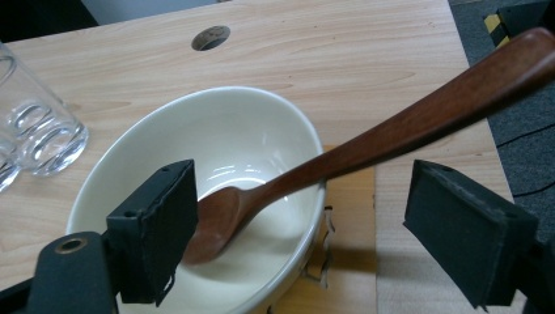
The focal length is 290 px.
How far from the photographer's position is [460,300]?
13.2cm

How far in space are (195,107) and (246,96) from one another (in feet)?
0.107

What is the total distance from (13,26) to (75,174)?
1.553m

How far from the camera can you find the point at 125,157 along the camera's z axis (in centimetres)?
15.7

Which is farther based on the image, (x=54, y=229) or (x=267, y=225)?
(x=54, y=229)

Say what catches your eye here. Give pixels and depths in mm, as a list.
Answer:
- white bowl (162, 138): 167 mm
- wooden spoon (340, 162): 83 mm

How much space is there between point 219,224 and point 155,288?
7.9cm

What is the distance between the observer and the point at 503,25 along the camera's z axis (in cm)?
103.3

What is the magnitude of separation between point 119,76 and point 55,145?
0.123 meters

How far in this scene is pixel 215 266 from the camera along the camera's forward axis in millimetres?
169

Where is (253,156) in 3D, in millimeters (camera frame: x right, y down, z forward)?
(-14, 0, 177)

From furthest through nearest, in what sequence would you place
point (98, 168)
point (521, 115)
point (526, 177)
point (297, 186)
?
point (521, 115) > point (526, 177) > point (98, 168) > point (297, 186)

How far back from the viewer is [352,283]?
14.6cm

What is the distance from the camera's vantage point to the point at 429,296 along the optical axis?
13.6cm

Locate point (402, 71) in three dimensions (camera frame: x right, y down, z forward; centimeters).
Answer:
(10.1, -6.9, 22.7)

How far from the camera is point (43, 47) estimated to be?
45.8cm

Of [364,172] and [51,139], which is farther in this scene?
[51,139]

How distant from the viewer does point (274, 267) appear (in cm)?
15.9
